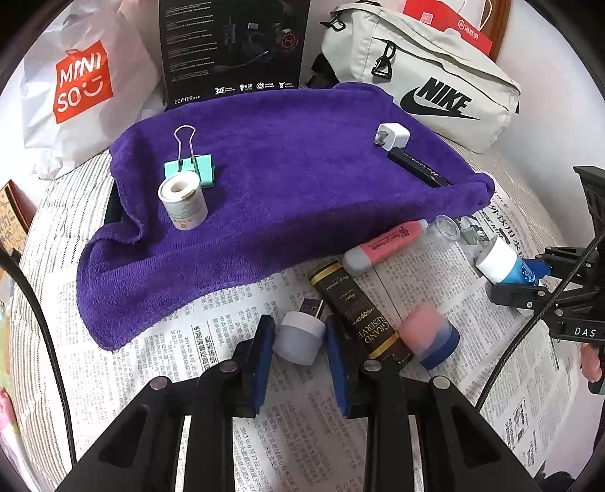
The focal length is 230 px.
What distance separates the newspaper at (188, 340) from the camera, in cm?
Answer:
11.8 centimetres.
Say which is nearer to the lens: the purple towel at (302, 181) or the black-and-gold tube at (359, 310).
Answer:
The black-and-gold tube.
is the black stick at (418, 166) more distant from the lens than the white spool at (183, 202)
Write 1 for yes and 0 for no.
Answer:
1
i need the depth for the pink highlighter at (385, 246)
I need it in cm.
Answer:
14.8 centimetres.
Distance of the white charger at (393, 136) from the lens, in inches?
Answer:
8.2 inches.
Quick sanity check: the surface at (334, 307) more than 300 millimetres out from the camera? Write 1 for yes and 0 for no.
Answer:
0
